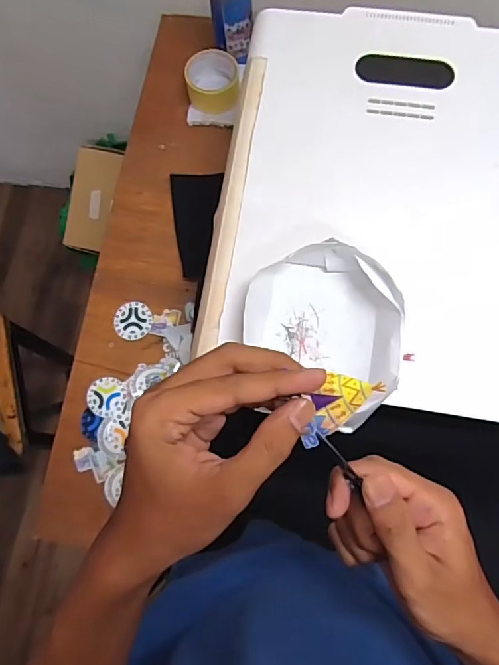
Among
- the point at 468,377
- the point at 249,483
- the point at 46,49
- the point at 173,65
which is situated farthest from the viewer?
the point at 46,49

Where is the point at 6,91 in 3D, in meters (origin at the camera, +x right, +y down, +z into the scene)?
(-0.807, -0.798, 1.593)

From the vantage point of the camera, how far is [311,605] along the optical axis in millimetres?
379

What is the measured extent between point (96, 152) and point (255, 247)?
82.3 centimetres

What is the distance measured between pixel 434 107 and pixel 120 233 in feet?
1.574

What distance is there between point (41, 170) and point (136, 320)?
127.8 cm

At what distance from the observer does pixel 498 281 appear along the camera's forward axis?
0.551 meters

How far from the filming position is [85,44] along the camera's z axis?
1620 mm

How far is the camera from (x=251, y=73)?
0.626 metres

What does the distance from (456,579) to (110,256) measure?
64.0 cm

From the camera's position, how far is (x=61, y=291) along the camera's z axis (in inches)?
65.21

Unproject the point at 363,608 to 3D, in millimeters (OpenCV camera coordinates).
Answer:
(93, 224, 390)

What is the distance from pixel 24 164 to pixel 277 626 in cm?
178.2

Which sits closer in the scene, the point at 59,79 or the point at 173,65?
the point at 173,65

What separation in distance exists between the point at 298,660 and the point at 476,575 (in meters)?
0.135

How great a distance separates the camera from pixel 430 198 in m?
0.577

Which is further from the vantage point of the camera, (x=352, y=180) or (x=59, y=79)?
(x=59, y=79)

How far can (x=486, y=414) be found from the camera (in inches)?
20.48

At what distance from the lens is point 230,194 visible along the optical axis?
1.937 feet

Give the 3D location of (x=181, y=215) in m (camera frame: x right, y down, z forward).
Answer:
(-0.107, -0.185, 0.759)

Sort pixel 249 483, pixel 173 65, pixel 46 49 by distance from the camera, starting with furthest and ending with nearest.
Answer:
pixel 46 49 > pixel 173 65 > pixel 249 483

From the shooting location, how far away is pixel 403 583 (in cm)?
26.9
